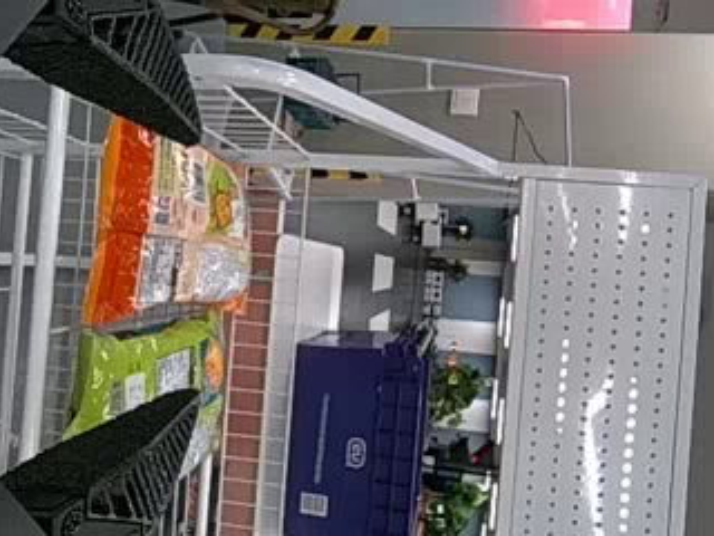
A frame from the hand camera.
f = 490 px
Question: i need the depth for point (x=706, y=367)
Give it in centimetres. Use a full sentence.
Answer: From the lens, point (x=706, y=367) is about 265.1 centimetres away.

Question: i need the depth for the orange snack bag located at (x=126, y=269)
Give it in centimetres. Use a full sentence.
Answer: From the lens, the orange snack bag located at (x=126, y=269) is about 36.6 centimetres away.

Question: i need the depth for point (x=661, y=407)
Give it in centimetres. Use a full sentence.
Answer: From the lens, point (x=661, y=407) is about 50.3 centimetres away.

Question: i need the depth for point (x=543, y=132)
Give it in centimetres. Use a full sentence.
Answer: From the lens, point (x=543, y=132) is about 205.2 centimetres away.

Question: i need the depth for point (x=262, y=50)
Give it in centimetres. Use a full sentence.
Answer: From the lens, point (x=262, y=50) is about 228.3 centimetres away.

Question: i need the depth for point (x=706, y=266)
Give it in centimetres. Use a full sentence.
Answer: From the lens, point (x=706, y=266) is about 274.7 centimetres away.

